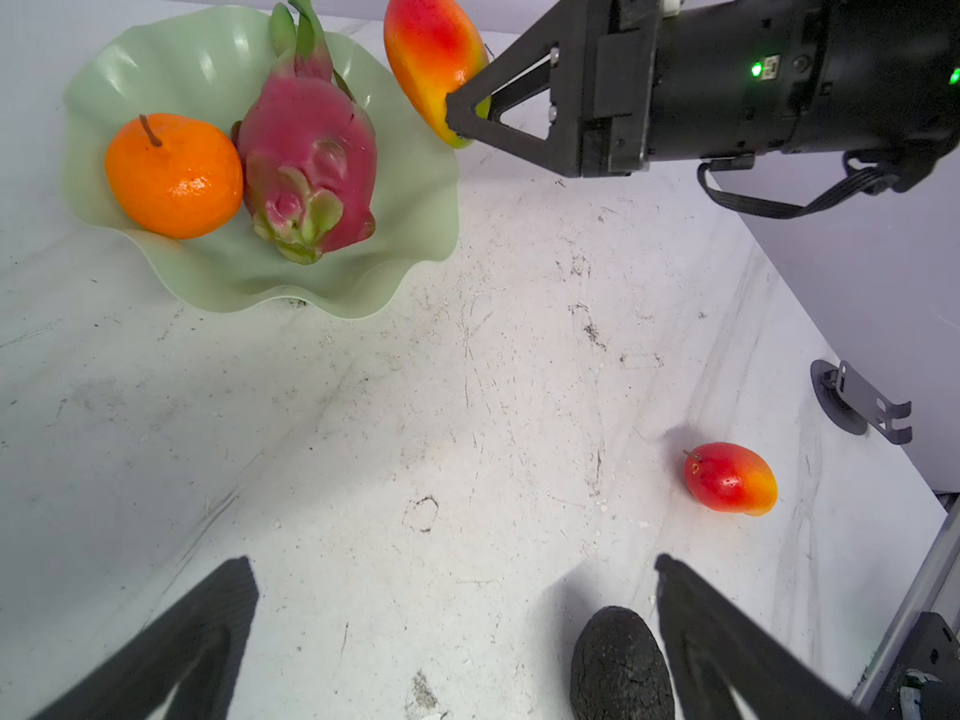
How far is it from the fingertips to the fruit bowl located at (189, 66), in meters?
The fingertips are 0.34 m from the fruit bowl located at (189, 66).

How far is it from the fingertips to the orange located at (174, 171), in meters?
The fingertips are 0.22 m from the orange located at (174, 171).

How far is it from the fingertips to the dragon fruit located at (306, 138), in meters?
The fingertips are 0.22 m from the dragon fruit located at (306, 138).

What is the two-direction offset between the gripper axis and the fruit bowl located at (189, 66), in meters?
The alignment correction needed for the fruit bowl located at (189, 66) in the end effector's frame is 0.17 m to the left and 0.13 m up.

